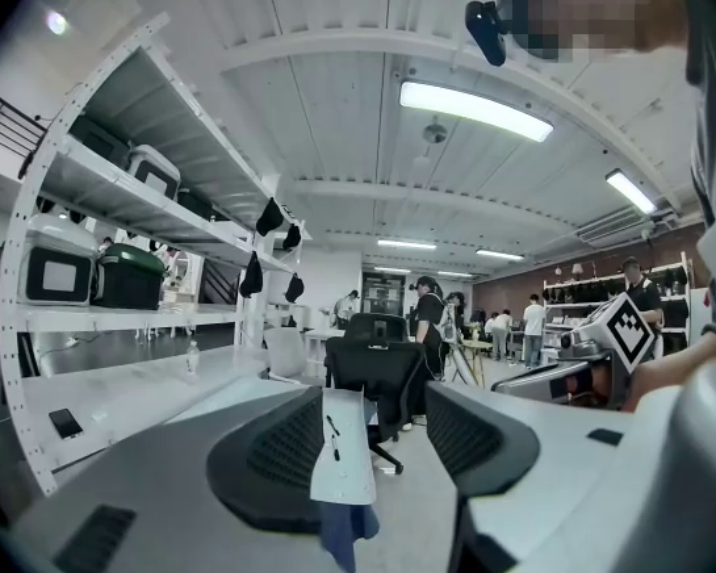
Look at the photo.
> Which lies at the greater depth: point (535, 264) or point (318, 335)?
point (535, 264)
> Report the depth difference of point (308, 293) with respect to point (405, 187). Give it in centimetres. Roughly is fine. Just the number.
272
> Could you estimate how far point (501, 238) is from the camera? Give it in centimetres. Roughly is fine. Just the number.
375
> I'm wondering how far point (405, 187) is from point (264, 276). Give it in centimetres. Roughly is fine. Just the number.
226
> Compute the norm of the vector from point (318, 335) to point (308, 293). Give it in centimetres. Roughly is fine. Just the number.
309
> depth from camera for point (264, 276)
Give it in centimetres. Roughly is fine. Just the number.
218
> Distance of point (243, 272) from the lens? Give it in centimetres. Roughly is fine. Just the number.
210
